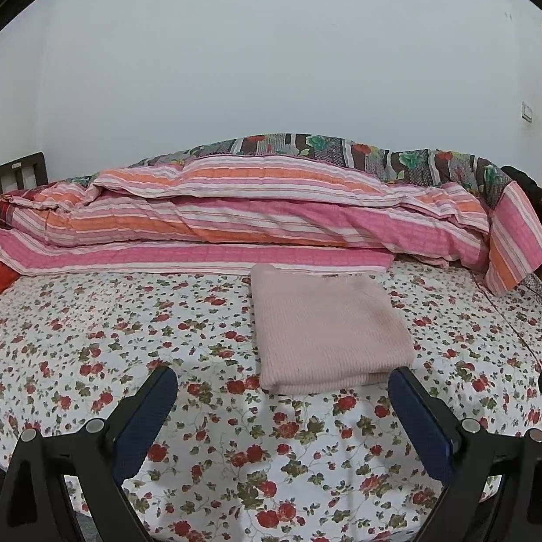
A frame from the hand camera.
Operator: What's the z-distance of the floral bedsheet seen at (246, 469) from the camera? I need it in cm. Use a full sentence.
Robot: From where the picture was taken, the floral bedsheet seen at (246, 469) is about 23.3 cm away.
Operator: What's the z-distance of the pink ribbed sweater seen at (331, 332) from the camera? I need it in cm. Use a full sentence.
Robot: From where the picture was taken, the pink ribbed sweater seen at (331, 332) is about 34.1 cm away.
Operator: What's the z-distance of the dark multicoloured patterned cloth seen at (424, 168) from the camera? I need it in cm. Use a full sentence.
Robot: From where the picture was taken, the dark multicoloured patterned cloth seen at (424, 168) is about 64.4 cm away.
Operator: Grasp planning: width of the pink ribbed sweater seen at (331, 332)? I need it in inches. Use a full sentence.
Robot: The pink ribbed sweater seen at (331, 332) measures 7.9 in across.
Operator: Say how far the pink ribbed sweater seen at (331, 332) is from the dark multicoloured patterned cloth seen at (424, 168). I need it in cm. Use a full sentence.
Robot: In the real scene, the pink ribbed sweater seen at (331, 332) and the dark multicoloured patterned cloth seen at (424, 168) are separated by 62.2 cm, point to point.
